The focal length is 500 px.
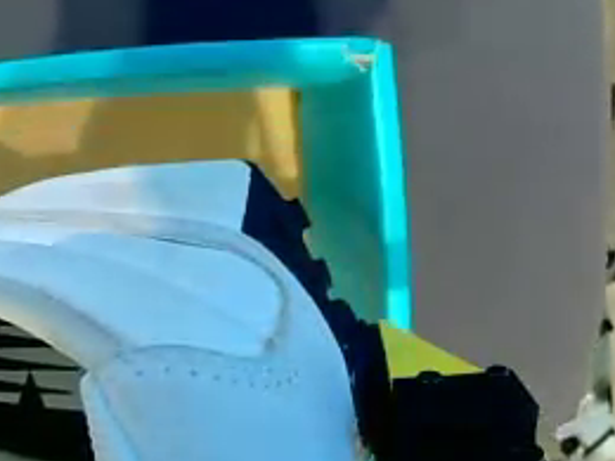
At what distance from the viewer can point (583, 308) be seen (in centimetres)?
36.5

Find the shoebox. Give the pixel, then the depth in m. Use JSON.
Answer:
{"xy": [351, 166], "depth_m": 0.184}

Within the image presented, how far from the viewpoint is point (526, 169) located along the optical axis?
319mm

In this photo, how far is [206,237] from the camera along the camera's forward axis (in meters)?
0.093

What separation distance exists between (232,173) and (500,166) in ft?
0.799

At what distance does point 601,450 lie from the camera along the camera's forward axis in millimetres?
1412

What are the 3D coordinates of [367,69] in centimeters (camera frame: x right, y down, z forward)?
(1.8, -4.8, 14.5)

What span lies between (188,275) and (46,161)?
8.73 inches

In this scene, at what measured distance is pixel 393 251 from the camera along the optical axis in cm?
15.9

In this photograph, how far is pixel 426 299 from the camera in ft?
1.080

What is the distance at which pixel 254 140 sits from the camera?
0.905 ft

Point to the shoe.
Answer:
(176,355)

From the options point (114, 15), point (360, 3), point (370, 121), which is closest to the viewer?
point (370, 121)

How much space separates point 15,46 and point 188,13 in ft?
0.350

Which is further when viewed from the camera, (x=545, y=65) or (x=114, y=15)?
(x=545, y=65)

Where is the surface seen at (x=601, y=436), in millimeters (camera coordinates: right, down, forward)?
(967, 757, 1399)

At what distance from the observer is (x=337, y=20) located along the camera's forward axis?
27.0 centimetres

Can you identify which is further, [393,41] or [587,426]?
[587,426]

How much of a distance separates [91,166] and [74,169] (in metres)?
0.010
